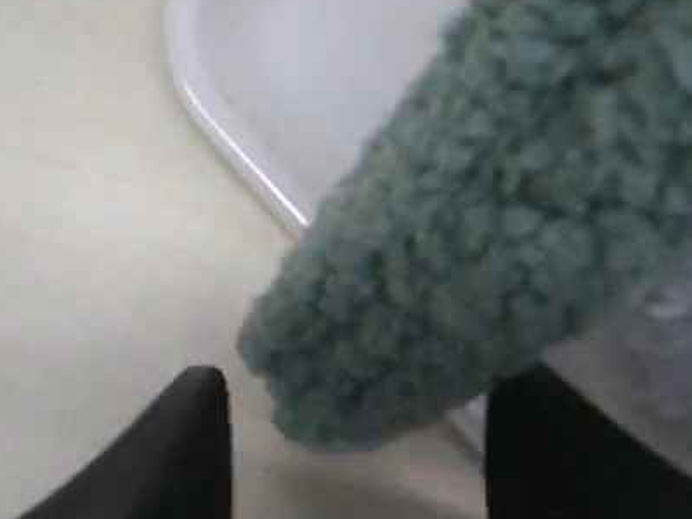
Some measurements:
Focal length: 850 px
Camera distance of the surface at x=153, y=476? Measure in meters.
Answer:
0.085
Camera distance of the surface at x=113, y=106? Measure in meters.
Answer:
0.164
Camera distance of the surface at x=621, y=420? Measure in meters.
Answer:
0.161
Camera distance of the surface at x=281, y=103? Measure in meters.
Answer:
0.166
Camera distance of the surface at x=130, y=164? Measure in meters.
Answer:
0.163
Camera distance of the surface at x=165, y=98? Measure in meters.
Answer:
0.165
